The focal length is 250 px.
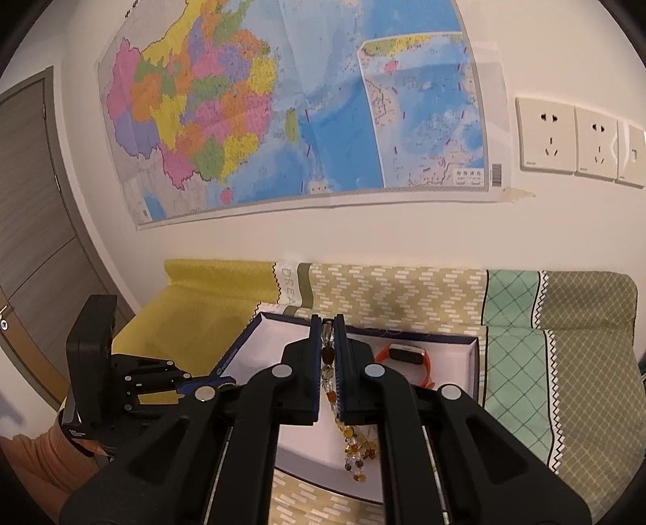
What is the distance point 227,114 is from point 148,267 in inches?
29.68

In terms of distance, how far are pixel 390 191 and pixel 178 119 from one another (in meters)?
0.406

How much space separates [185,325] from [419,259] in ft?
1.412

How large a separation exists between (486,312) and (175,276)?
72.0 cm

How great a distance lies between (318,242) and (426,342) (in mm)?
222

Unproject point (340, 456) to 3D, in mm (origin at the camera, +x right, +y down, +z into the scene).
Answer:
(15, 190, 183)

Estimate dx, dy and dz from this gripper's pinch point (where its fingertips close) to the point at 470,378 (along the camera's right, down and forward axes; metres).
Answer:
(0.153, 0.089, 0.079)

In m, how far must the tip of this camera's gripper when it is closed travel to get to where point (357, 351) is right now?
0.039

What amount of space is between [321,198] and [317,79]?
0.553 ft

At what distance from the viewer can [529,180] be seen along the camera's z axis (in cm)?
21.2

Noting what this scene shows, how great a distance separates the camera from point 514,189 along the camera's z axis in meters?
0.228

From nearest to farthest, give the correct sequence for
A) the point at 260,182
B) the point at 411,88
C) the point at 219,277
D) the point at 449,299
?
the point at 411,88 < the point at 449,299 < the point at 260,182 < the point at 219,277

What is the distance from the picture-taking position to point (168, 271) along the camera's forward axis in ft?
2.031

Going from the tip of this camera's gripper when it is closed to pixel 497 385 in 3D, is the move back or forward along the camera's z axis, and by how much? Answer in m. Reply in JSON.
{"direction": "forward", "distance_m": 0.062}

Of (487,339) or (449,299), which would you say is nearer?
(487,339)

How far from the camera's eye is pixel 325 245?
390mm

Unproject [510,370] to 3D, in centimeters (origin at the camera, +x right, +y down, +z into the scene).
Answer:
(20.4, 12.3, 19.7)

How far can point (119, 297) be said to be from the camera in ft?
3.736

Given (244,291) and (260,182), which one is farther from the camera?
(244,291)

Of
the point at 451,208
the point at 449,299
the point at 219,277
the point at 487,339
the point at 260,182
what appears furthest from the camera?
the point at 219,277

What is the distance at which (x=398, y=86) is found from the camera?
223 millimetres

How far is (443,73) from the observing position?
7.59 inches

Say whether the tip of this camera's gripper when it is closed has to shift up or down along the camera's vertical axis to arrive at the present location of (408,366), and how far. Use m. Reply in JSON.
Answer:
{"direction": "down", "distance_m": 0.085}

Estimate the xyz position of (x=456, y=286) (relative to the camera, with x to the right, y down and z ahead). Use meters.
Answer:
(0.179, 0.037, 0.306)

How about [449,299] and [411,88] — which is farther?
[449,299]

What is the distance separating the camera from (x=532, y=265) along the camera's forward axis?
259 millimetres

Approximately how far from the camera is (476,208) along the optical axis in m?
0.265
